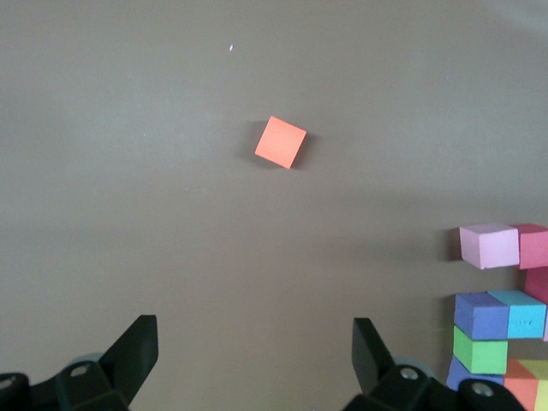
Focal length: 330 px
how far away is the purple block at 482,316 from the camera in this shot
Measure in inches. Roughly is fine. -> 22 in
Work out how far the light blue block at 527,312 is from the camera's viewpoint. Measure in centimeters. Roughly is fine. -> 55 cm
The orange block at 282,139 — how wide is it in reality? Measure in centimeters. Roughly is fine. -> 6 cm
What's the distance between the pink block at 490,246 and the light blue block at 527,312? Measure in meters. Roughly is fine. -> 0.14 m
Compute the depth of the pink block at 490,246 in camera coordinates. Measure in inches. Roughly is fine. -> 21 in
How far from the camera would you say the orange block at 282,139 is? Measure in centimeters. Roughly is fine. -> 51 cm
